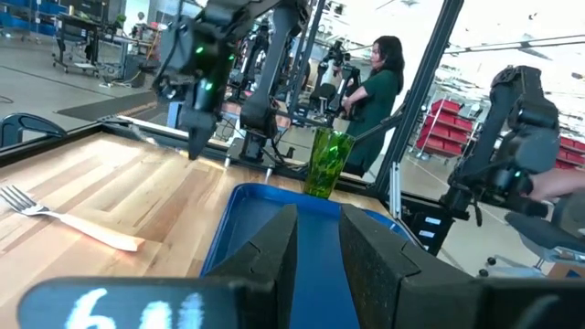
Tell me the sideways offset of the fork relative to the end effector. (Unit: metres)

left: 0.226 m

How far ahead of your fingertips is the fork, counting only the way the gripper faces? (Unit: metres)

around 0.211 m

